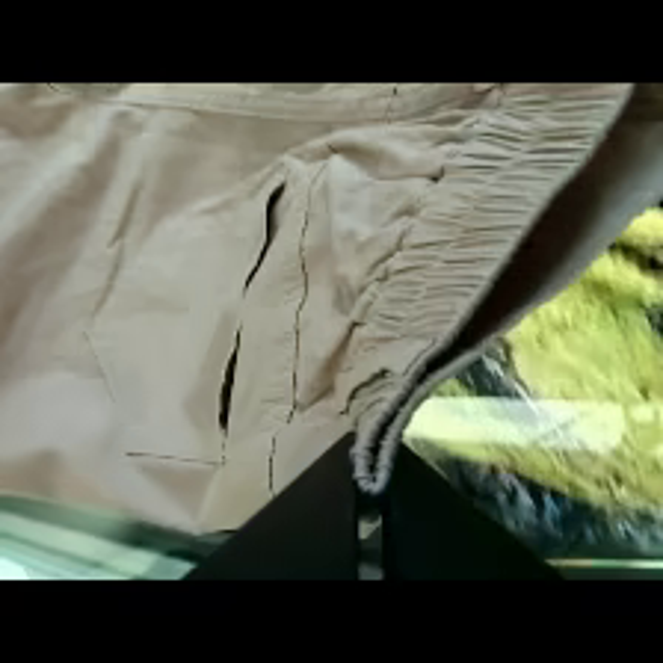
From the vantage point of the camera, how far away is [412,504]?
12.4 cm

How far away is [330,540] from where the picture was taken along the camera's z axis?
11.0 cm

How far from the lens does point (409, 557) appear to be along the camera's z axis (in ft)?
0.363

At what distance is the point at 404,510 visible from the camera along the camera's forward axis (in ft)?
0.405

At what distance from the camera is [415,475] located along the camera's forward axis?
0.137m

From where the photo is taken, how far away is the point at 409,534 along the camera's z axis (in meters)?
0.116

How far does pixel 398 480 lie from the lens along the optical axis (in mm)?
136

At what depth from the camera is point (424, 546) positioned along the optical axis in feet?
0.359

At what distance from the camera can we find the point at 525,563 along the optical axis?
103 mm
